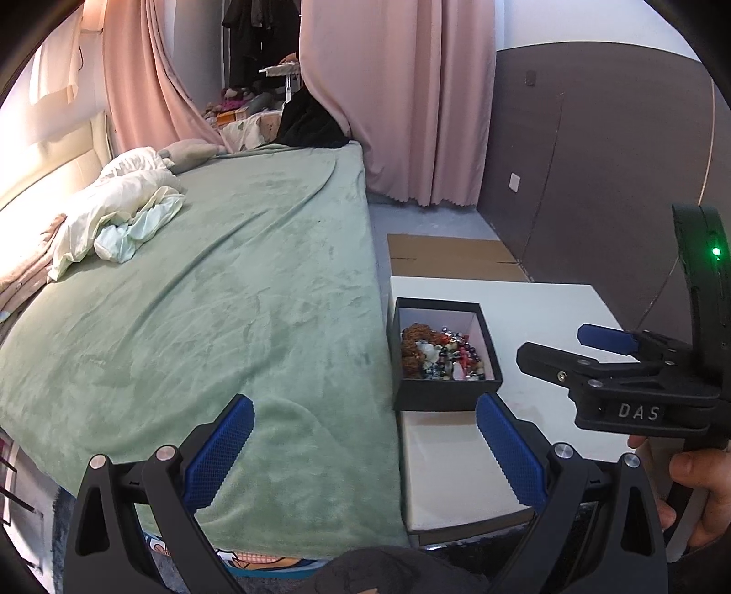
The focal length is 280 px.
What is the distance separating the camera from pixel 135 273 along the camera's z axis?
0.471 metres

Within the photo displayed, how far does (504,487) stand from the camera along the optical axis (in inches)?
8.62

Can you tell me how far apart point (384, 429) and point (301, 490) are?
0.109 metres

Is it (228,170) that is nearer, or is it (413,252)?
(228,170)

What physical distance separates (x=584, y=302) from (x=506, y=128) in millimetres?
1334

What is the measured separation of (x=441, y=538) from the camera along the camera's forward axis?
200mm

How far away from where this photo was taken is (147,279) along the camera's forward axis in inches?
17.68

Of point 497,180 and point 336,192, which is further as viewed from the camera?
point 497,180

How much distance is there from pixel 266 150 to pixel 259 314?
1298mm

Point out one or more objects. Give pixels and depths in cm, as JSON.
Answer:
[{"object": "bed", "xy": [206, 311], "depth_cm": 39.4}]

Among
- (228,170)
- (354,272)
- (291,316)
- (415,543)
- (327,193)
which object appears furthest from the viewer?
(228,170)

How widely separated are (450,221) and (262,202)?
1.277 m

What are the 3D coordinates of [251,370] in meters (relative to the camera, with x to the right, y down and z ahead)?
(-0.143, 0.074, 0.323)

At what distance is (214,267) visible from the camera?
48.5cm

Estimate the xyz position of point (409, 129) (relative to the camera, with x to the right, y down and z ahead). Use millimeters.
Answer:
(247, -1047, 1366)

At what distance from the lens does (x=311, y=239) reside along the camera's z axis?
55.9cm

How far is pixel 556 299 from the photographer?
0.435m

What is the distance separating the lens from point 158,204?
68.4 centimetres
